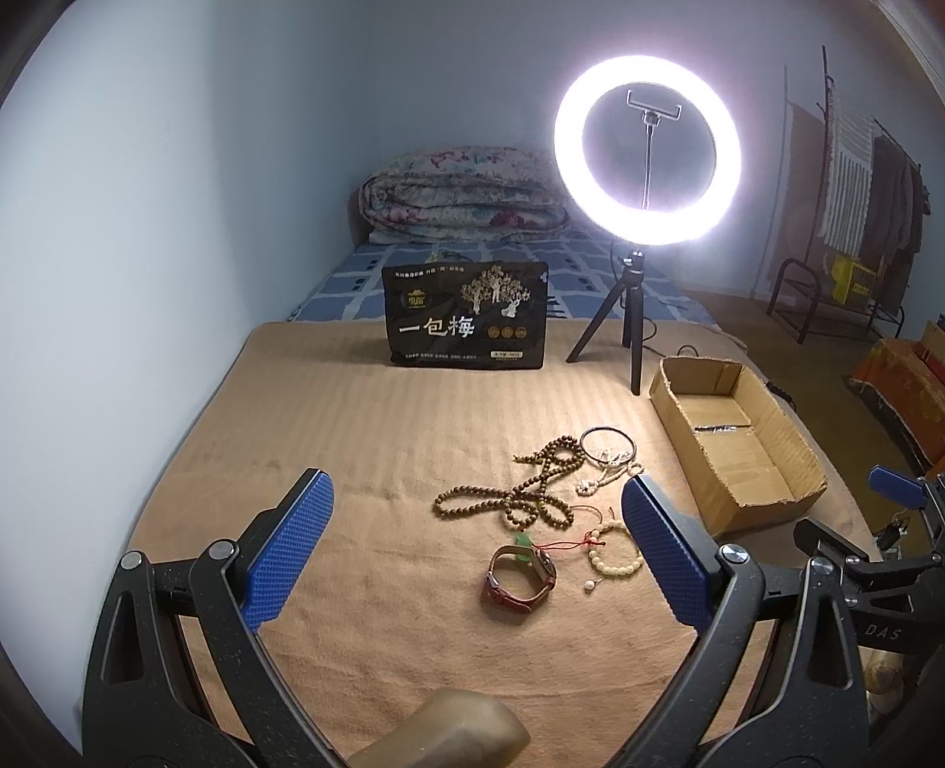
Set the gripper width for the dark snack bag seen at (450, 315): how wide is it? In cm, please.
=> Around 15.6 centimetres
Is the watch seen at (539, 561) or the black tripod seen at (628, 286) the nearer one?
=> The watch
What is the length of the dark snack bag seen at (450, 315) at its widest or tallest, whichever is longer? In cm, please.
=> Around 23.3 centimetres
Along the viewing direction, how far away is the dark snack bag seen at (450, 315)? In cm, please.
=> Around 52.9 centimetres
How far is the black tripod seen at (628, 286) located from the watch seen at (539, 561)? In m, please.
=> Around 0.385 metres
